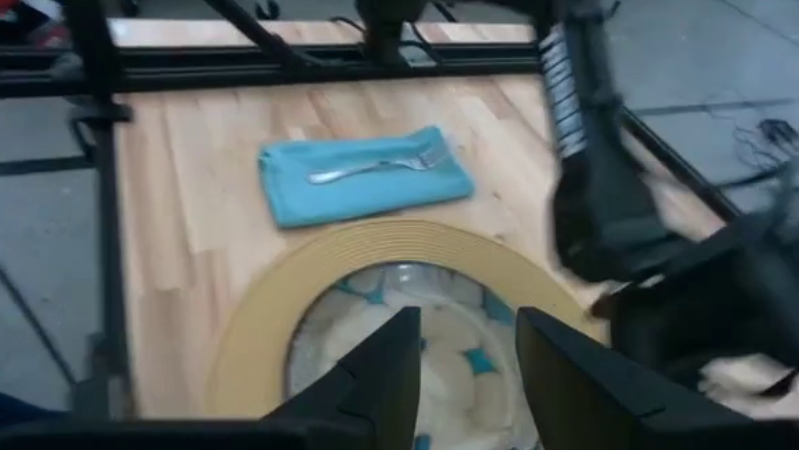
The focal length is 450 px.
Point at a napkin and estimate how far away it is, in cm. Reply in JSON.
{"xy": [388, 189], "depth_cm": 51.6}
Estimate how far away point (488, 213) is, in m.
0.537
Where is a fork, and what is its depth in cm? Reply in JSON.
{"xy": [418, 163], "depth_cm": 56.0}
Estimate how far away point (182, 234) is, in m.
0.427
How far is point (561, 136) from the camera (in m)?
0.313
